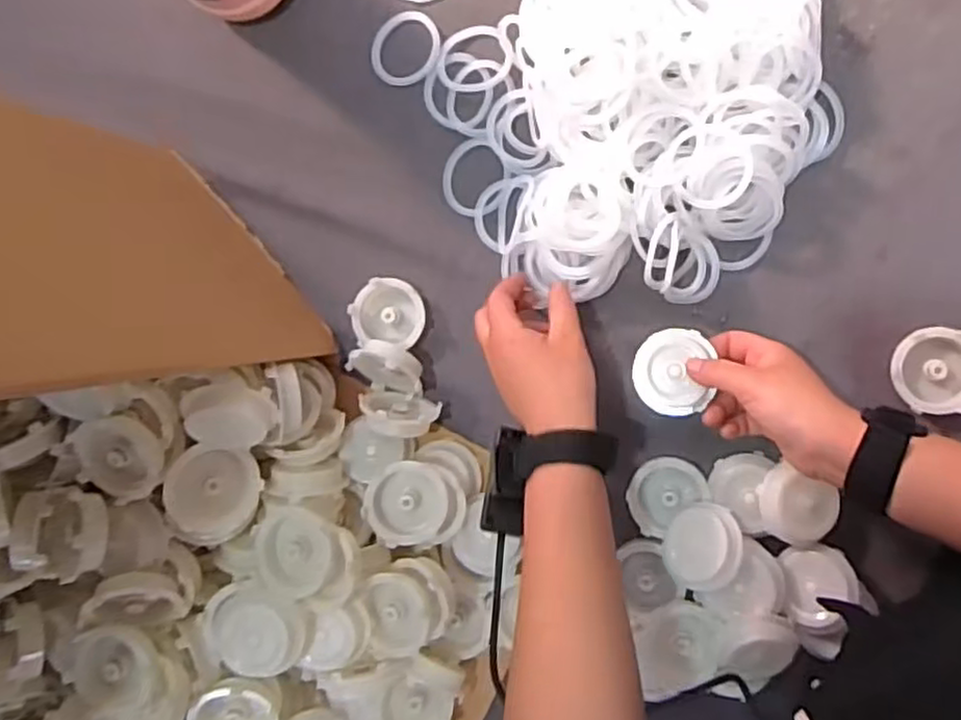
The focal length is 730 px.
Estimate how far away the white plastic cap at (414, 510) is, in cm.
51.9
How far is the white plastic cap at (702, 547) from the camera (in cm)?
49.9
